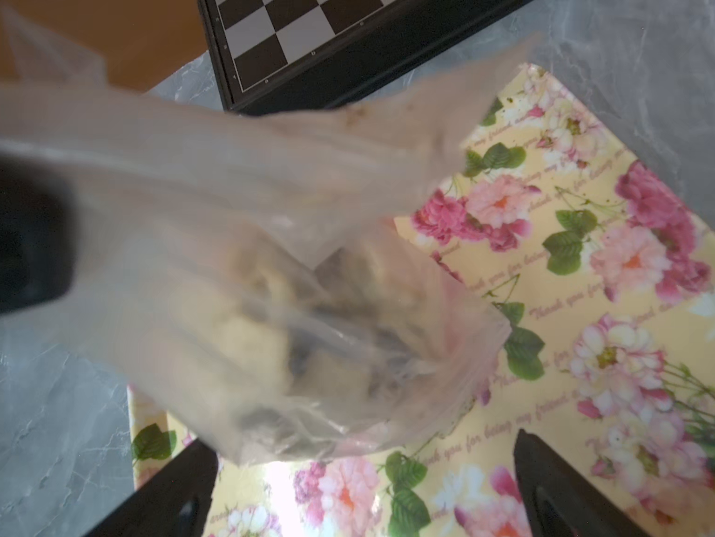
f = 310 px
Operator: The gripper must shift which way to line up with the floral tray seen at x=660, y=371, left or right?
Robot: right
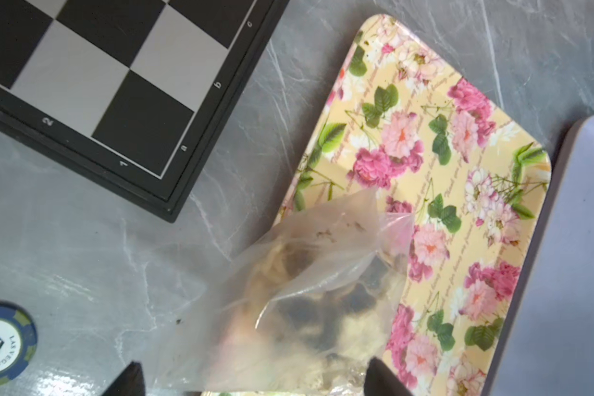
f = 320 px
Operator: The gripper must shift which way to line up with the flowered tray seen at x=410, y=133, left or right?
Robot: right
